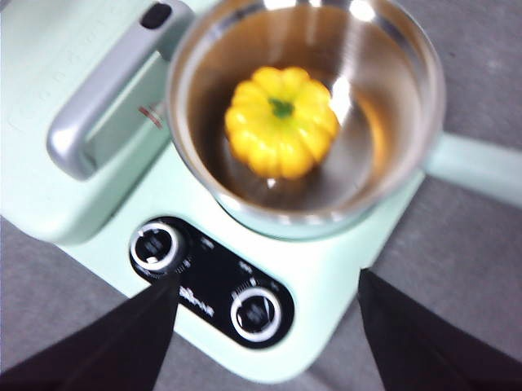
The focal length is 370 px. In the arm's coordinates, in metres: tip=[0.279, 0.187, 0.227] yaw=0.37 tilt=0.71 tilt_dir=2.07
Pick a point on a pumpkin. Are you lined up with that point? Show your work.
Pumpkin: pixel (281, 122)
Spot straight below the gripper: (290, 303)
Error right in the image ≈ -0.002 m
Error up in the image ≈ 0.111 m
Image right, in the arm's axes = (cos(yaw), sin(yaw)) = (cos(0.37), sin(0.37)) = (0.932, 0.362)
Image up, in the arm's axes = (-sin(yaw), cos(yaw)) = (-0.362, 0.932)
Move = error right × image right + error up × image up = -0.002 × (0.932, 0.362) + 0.111 × (-0.362, 0.932) = (-0.042, 0.103) m
Target = tip + move = (0.279, 0.187) + (-0.042, 0.103) = (0.237, 0.290) m
Distance to move = √((-0.042)² + 0.103²) = 0.111 m
Lined up (within 0.02 m)? 0.111 ≥ 0.02, so no
